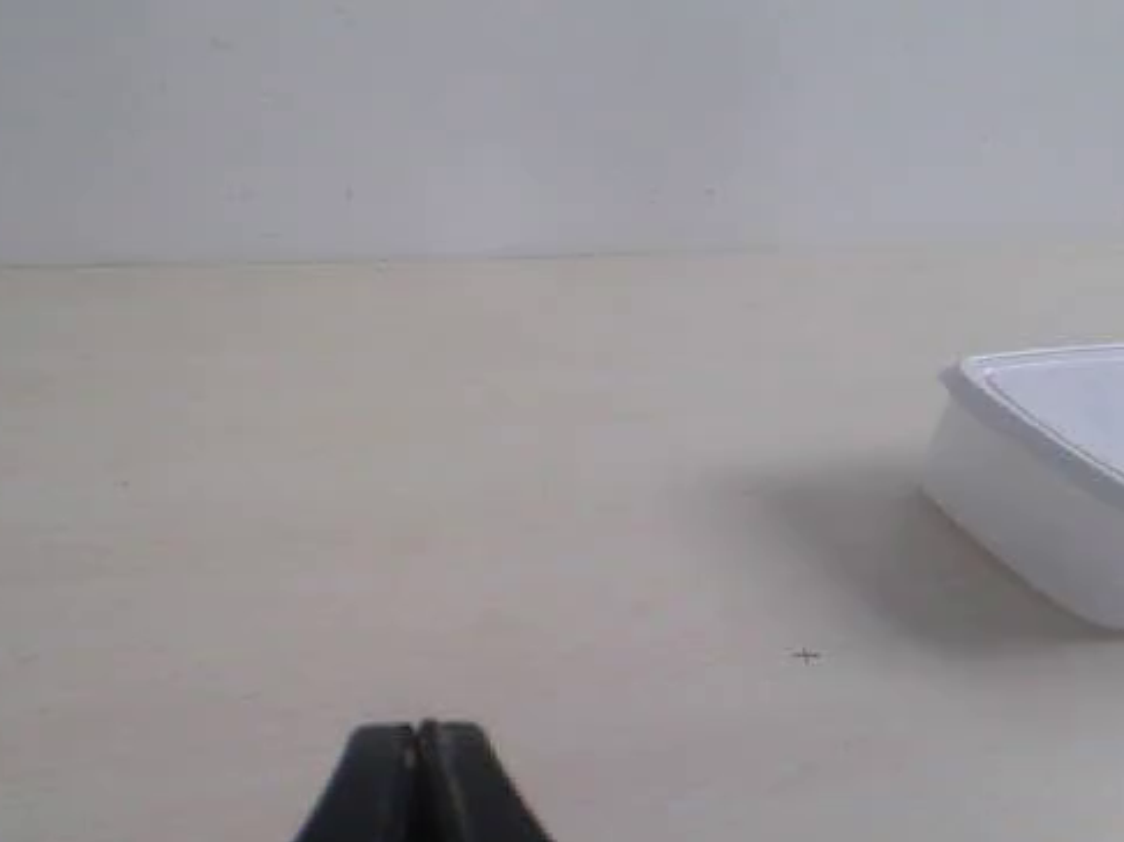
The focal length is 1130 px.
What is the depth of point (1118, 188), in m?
0.845
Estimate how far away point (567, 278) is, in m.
0.710
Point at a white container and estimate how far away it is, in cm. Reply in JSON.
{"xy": [1058, 475], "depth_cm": 45.5}
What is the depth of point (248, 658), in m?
0.392
